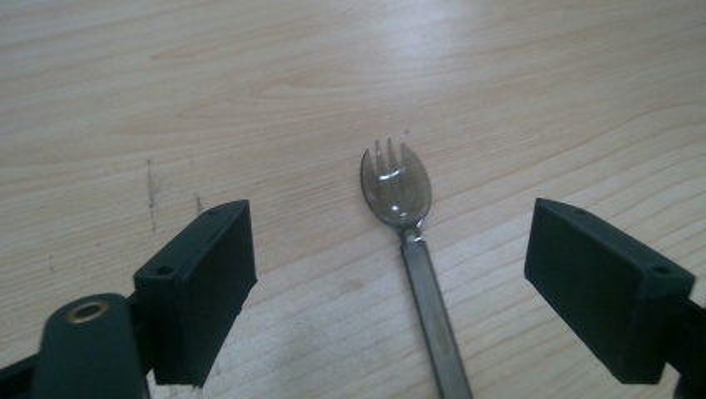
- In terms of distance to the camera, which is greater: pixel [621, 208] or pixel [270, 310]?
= pixel [621, 208]
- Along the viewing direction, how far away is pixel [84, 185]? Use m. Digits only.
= 0.173
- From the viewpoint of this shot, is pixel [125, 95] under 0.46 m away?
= yes
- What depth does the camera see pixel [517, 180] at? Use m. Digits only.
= 0.175
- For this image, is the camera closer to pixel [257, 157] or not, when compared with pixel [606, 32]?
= yes
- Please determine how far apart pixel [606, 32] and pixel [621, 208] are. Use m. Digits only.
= 0.137
